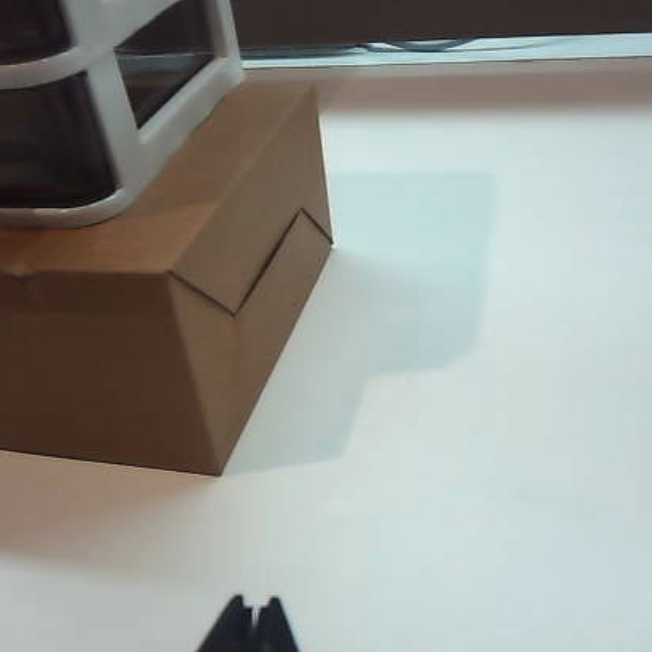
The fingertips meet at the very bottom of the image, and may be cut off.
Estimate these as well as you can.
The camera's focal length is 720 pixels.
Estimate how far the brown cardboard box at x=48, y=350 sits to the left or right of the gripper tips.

3.7 inches left

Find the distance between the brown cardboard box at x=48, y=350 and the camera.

Around 10.3 inches

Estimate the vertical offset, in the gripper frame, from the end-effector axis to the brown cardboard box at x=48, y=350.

2.2 inches down

